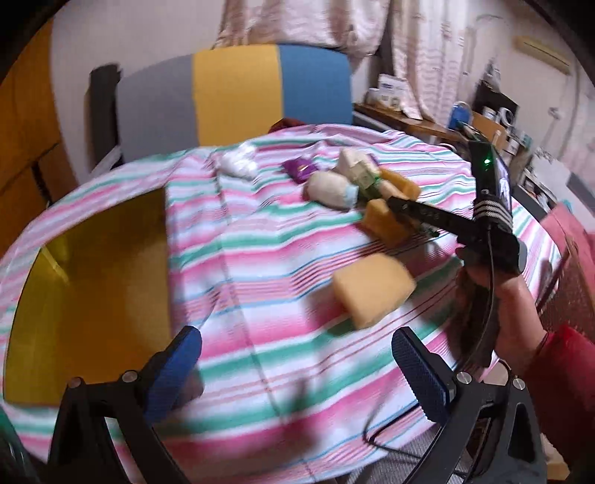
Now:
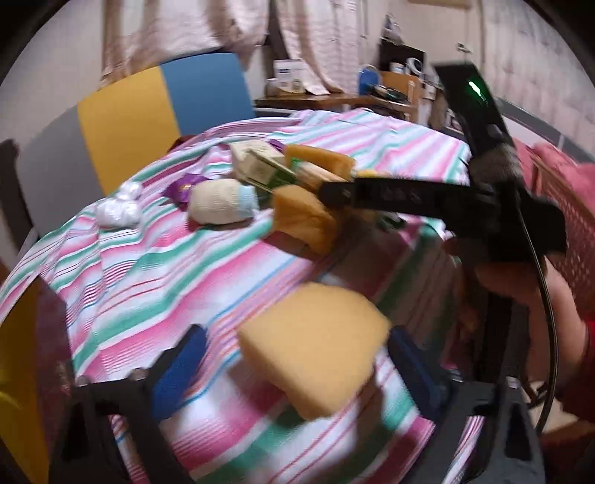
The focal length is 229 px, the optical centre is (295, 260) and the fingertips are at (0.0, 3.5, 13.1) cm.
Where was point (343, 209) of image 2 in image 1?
[409, 223]
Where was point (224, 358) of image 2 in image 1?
[317, 282]
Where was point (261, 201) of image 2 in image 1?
[358, 199]
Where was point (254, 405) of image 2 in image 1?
[328, 313]
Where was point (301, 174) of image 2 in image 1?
[379, 186]
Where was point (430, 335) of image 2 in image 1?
[441, 310]
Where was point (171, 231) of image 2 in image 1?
[288, 195]
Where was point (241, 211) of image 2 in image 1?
[346, 201]
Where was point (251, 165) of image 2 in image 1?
[361, 173]
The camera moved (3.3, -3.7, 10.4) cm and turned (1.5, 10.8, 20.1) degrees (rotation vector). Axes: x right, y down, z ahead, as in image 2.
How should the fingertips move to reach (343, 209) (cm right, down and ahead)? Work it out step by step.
Match in image 1: (409, 223)
Lens distortion: too large to triangulate
Depth by eye ≈ 18.5 cm
Right of the camera = (x - centre x) * depth / focal length = (343 - 295) * 18.5 / 229 = 3.9 cm
Down from the camera = (y - centre y) * depth / focal length = (209 - 260) * 18.5 / 229 = -4.1 cm
From the fingertips = (right, down, depth) - fingertips = (3.9, -4.1, 18.5) - (0.0, 3.5, 13.1) = (3.9, -7.6, 5.4) cm
Is that point where the fingertips would close? no
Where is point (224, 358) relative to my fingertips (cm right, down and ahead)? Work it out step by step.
Match in image 1: (317, 282)
Lens distortion: too large to triangulate
Depth by eye ≈ 13.4 cm
Right of the camera ≈ -4.6 cm
Down from the camera ≈ 6.4 cm
From the fingertips = (right, down, depth) - fingertips = (-4.6, 6.4, 13.4) - (0.0, 3.5, 13.1) = (-4.6, 2.9, 0.3) cm
Is that point where the fingertips would close? no
